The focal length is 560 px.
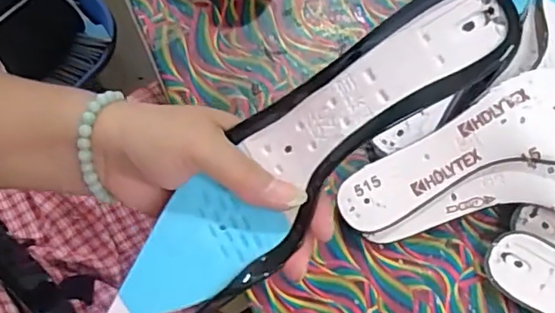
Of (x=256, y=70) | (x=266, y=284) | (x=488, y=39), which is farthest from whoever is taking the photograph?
(x=256, y=70)

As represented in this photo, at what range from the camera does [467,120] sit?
0.417 meters

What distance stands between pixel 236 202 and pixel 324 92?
7.9 cm

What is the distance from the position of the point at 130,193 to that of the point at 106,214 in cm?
19.4

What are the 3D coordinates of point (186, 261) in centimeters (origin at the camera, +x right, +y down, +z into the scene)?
(-5.1, 5.9, 31.2)

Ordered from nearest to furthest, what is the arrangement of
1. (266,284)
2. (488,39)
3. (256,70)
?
(488,39)
(266,284)
(256,70)

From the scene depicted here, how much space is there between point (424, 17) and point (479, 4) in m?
0.028

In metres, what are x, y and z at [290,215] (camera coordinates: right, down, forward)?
(0.007, 0.033, 0.315)

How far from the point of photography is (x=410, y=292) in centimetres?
42.4

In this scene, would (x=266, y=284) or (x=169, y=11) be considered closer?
(x=266, y=284)

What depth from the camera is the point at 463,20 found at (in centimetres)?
28.9

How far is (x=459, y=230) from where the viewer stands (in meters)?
0.442

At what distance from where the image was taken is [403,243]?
1.429ft

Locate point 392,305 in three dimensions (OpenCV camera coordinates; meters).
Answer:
(0.088, 0.114, 0.421)

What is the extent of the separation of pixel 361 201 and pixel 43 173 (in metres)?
0.225

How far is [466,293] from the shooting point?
0.425 metres

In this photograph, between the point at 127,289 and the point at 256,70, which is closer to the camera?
the point at 127,289

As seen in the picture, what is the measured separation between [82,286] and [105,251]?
62 millimetres

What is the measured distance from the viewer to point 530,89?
41.1 centimetres

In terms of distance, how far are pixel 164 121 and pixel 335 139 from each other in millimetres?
95

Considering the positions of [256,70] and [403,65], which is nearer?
[403,65]

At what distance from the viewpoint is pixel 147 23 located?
1.659 ft

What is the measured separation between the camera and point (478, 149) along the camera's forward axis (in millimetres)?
412
